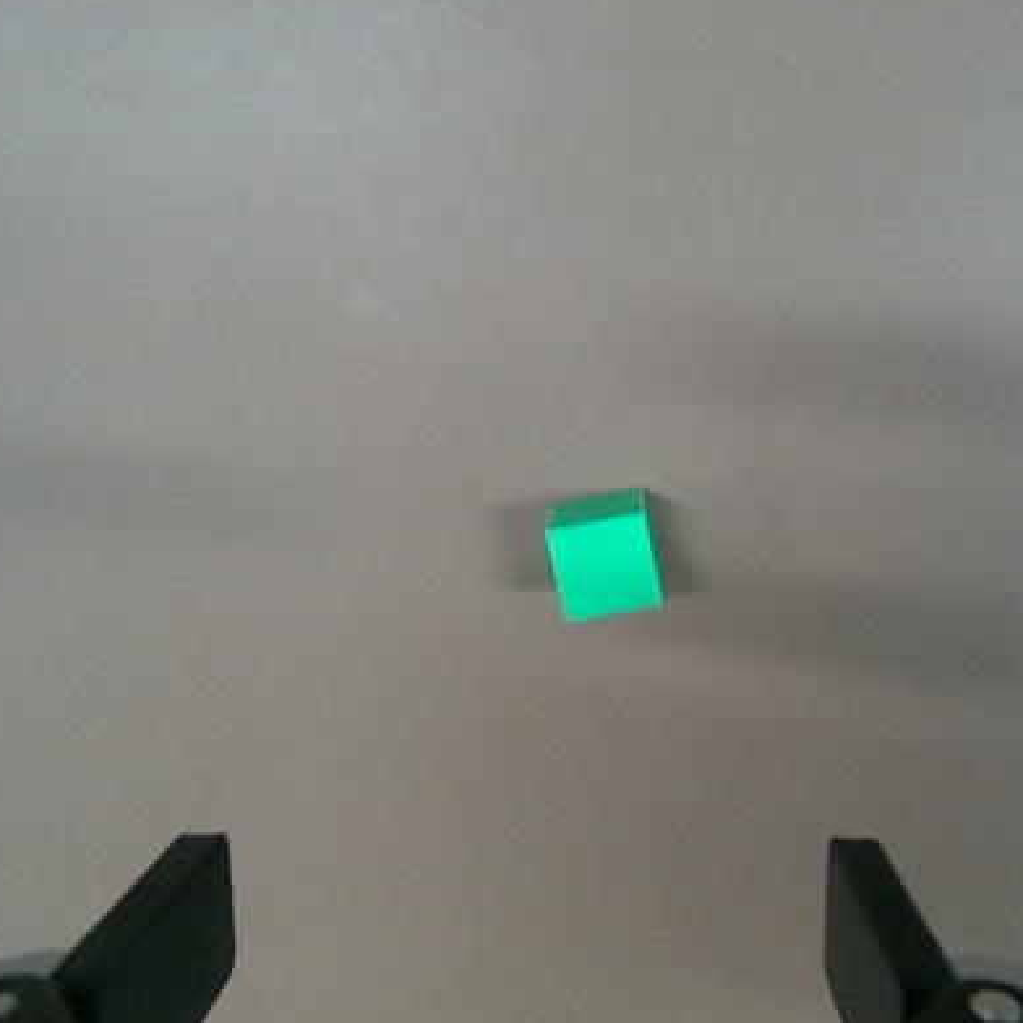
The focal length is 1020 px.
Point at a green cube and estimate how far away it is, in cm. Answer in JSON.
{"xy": [601, 546], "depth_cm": 35.2}
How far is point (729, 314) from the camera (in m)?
0.355
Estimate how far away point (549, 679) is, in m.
0.399
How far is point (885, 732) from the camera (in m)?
0.397
